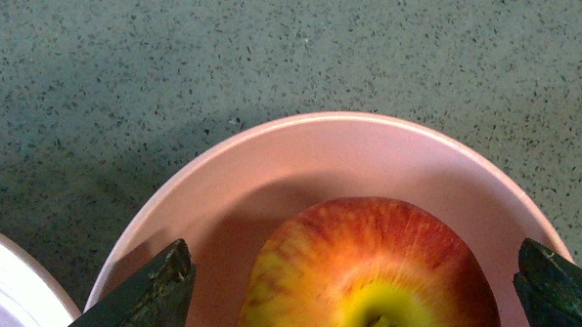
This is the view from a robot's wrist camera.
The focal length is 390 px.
Along the image's vertical axis, the apple is displaced from the bowl at (x=284, y=166) in this direction: down.
The bowl at (x=284, y=166) is, relative to the gripper in this image, on the left.
